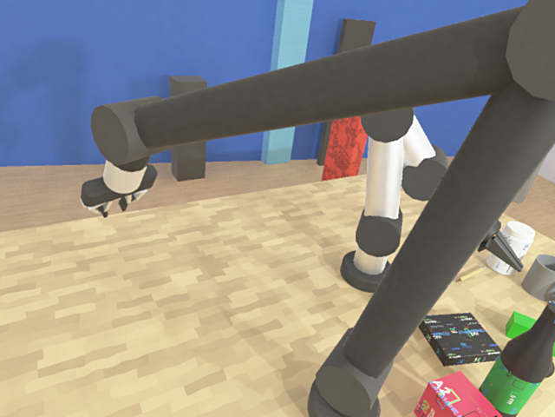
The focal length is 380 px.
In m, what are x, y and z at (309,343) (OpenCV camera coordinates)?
(0.059, 0.248, 0.700)

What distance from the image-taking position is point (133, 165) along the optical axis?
57.3 cm

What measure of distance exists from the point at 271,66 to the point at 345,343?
244.2 centimetres

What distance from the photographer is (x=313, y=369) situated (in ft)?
2.144

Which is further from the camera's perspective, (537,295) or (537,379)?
(537,295)

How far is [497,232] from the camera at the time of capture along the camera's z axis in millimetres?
738

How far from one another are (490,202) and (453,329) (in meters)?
0.498

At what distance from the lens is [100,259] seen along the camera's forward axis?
83.0 centimetres

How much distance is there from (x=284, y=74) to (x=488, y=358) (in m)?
0.651

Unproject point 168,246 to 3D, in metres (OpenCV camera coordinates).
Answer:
(-0.258, 0.089, 0.898)

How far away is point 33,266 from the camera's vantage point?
0.788 m

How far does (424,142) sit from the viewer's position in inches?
28.48

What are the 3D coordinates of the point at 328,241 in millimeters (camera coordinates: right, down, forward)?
(133, 87, 993)

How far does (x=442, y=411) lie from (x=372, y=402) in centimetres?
13.4

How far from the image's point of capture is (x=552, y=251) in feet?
3.563

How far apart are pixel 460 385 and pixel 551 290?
0.472 metres

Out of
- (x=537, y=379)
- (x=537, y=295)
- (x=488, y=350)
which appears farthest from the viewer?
(x=537, y=295)

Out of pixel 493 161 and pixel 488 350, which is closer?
pixel 493 161

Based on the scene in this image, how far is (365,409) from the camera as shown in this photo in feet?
1.626

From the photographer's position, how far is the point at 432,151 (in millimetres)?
742

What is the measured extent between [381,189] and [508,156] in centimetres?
43.4

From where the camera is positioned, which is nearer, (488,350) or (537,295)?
(488,350)

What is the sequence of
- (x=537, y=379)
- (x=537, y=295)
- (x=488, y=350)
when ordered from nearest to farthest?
1. (x=537, y=379)
2. (x=488, y=350)
3. (x=537, y=295)
